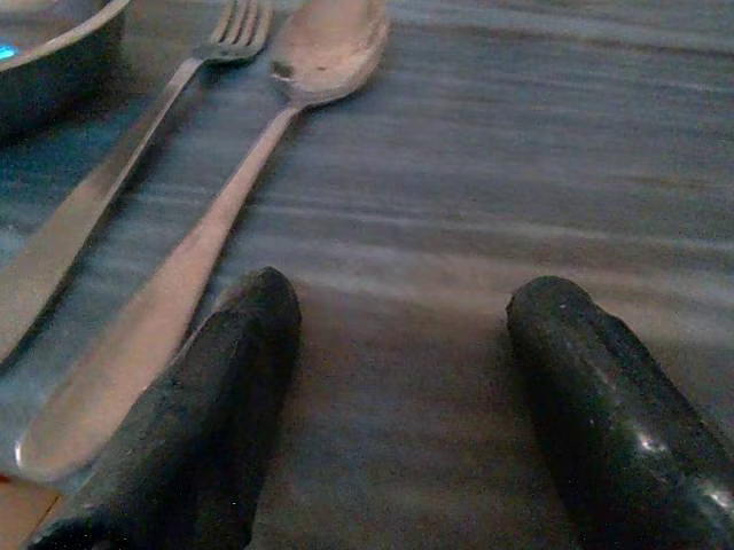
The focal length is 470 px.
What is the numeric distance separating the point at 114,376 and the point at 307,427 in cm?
4.0

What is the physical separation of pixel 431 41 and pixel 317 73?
5.9 cm

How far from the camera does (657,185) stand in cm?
13.4

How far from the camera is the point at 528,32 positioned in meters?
0.197

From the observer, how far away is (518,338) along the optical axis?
95 mm

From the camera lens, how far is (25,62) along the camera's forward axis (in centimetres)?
11.6

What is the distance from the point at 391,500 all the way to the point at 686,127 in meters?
0.155

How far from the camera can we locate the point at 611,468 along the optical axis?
6.1cm

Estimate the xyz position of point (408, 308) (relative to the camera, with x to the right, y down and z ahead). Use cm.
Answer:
(1.0, 0.9, 10.4)

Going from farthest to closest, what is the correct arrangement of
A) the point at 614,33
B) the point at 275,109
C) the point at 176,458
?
1. the point at 614,33
2. the point at 275,109
3. the point at 176,458

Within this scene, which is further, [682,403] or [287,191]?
[287,191]

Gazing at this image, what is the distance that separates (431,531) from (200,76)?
15.8 cm

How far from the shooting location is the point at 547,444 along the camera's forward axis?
0.084m

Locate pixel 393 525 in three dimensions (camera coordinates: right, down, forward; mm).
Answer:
(5, 43, 78)

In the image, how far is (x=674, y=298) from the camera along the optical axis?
10.7cm

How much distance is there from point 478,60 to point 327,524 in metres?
0.169

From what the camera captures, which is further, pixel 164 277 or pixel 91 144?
pixel 91 144

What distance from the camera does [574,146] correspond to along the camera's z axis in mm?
145

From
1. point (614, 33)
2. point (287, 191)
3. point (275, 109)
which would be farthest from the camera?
point (614, 33)

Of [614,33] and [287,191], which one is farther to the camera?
[614,33]

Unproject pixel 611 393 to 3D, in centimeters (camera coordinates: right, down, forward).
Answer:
(3.4, 1.7, 6.3)

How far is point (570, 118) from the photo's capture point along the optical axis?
6.13 inches

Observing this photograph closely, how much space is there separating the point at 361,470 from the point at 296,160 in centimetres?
8.7
